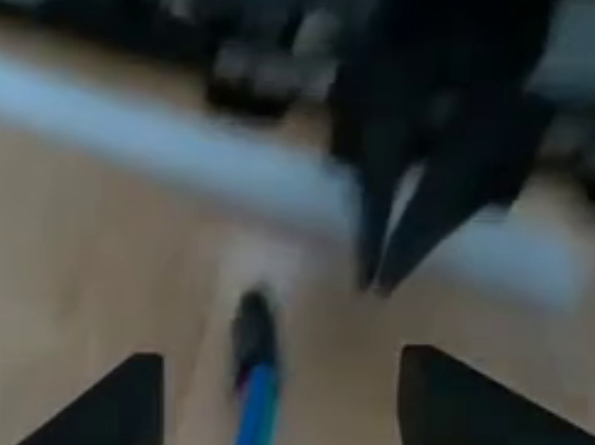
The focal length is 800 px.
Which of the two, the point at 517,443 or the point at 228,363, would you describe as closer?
the point at 517,443

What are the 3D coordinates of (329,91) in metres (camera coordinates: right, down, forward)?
(0.011, -0.051, 0.314)

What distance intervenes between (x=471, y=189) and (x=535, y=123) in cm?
3.7

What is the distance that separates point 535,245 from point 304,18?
165 millimetres

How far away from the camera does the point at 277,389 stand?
24.3 cm

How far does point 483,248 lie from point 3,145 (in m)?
0.21

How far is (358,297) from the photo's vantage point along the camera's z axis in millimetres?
305

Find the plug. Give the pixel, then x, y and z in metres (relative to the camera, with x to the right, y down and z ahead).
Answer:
[253,328], at (-0.016, 0.036, 0.265)

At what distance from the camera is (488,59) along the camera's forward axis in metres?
0.27

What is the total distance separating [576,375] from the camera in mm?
302

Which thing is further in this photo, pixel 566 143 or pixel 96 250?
pixel 566 143

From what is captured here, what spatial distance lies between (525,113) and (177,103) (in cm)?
19.1

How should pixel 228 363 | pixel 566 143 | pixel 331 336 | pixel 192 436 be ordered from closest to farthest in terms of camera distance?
pixel 192 436, pixel 228 363, pixel 331 336, pixel 566 143

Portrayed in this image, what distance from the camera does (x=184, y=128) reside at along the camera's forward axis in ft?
1.24

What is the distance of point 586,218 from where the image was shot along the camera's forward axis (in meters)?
0.44

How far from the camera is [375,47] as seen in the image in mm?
277

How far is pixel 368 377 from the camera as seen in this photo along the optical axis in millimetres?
264

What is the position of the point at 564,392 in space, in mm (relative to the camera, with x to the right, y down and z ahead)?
(93, 60, 290)
